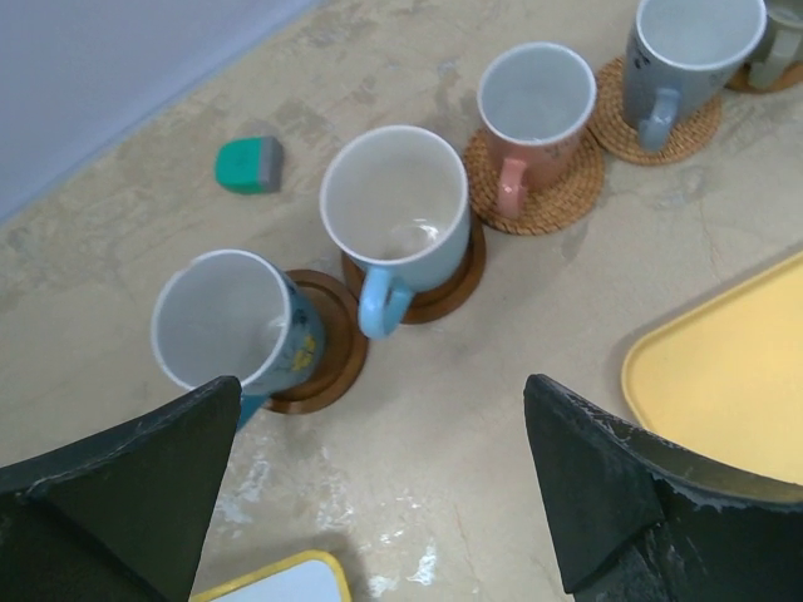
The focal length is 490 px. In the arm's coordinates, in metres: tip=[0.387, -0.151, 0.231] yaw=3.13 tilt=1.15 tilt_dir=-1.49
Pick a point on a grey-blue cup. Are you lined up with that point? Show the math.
Grey-blue cup: at (686, 44)
Where the gripper would land if it went straight down: (453, 429)
Gap right in the picture ≈ 0.162 m
Gap up in the picture ≈ 0.228 m
Picture right, in the arm's axes = (cos(yaw), sin(yaw)) = (cos(3.13), sin(3.13)) = (-1.000, 0.012)
Picture up, in the arm's axes = (-sin(yaw), cos(yaw)) = (-0.012, -1.000)
Move = gap right · picture right + gap up · picture up = 0.162 · (-1.000, 0.012) + 0.228 · (-0.012, -1.000) = (-0.165, -0.226) m
Goal = tip + move = (0.387, -0.151) + (-0.165, -0.226) = (0.222, -0.377) m
Distance to move = √((-0.165)² + (-0.226)²) = 0.280 m
Lined up (within 0.02 m)? 0.280 ≥ 0.02, so no
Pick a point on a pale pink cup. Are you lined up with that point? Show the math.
Pale pink cup: at (536, 94)
Where the gripper would land if it went straight down: (453, 429)
Gap right in the picture ≈ 0.069 m
Gap up in the picture ≈ 0.210 m
Picture right, in the arm's axes = (cos(yaw), sin(yaw)) = (cos(3.13), sin(3.13)) = (-1.000, 0.012)
Picture up, in the arm's axes = (-sin(yaw), cos(yaw)) = (-0.012, -1.000)
Move = gap right · picture right + gap up · picture up = 0.069 · (-1.000, 0.012) + 0.210 · (-0.012, -1.000) = (-0.072, -0.209) m
Goal = tip + move = (0.387, -0.151) + (-0.072, -0.209) = (0.315, -0.360) m
Distance to move = √((-0.072)² + (-0.209)²) = 0.221 m
Lined up (within 0.02 m)? 0.221 ≥ 0.02, so no
